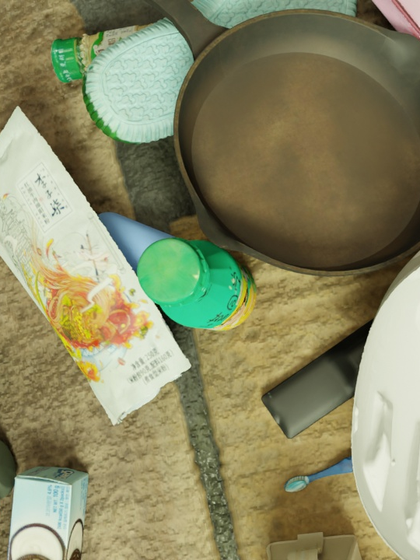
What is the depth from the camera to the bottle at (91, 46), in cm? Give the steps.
Edge pixels: (52, 42), (149, 25)
Actual size across the view: about 9.3 cm
Size in the image = sqrt((149 - 52)^2 + (42 - 25)^2) = 98 px
Focal length: about 710 px
Depth = focal length * actual size / size in the image = 710 * 9.3 / 98 = 67.4 cm
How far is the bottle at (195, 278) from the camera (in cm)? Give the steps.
Edge pixels: (140, 285), (255, 285)
Actual size across the view: about 9.0 cm
Size in the image = 255 - 140 = 115 px
Depth = focal length * actual size / size in the image = 710 * 9.0 / 115 = 55.6 cm
